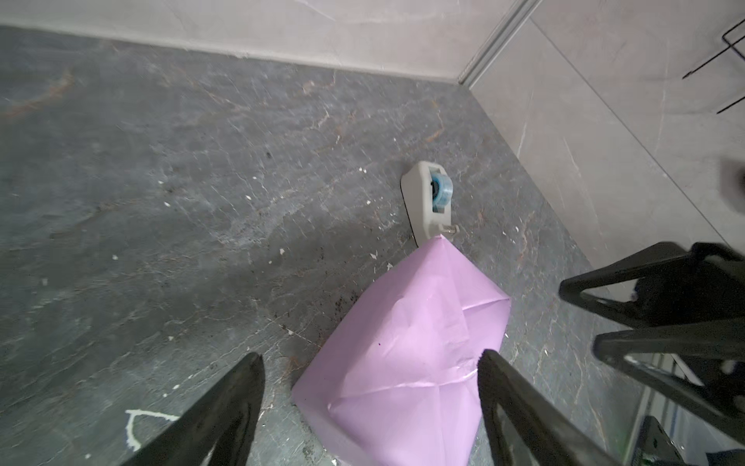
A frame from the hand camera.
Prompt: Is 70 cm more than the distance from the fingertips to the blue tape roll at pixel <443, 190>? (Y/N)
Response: Y

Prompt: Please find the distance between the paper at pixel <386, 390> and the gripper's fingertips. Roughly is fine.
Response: Distance is 5 cm.

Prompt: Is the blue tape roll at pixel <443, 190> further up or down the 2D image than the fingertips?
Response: The blue tape roll at pixel <443, 190> is further up in the 2D image.

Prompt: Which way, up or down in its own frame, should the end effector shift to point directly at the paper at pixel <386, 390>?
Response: The gripper should go down.

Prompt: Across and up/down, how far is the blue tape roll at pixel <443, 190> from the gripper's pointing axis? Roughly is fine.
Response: Move 10 cm right and 4 cm down.

